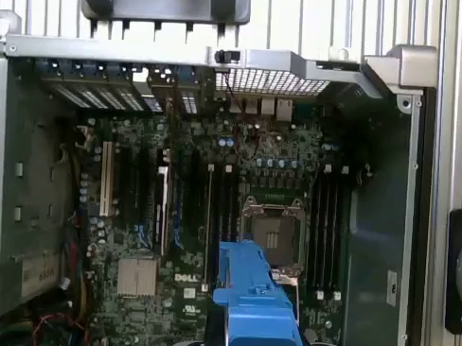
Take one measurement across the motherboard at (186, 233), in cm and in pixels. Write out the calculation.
Actual size ≈ 31.3 cm
Edges: (86, 234), (346, 232)
Size in pixels = √((346 - 86)² + (234 - 232)²) = 260 px
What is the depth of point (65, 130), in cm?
40.3
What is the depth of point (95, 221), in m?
0.442
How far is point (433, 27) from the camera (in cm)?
47.2
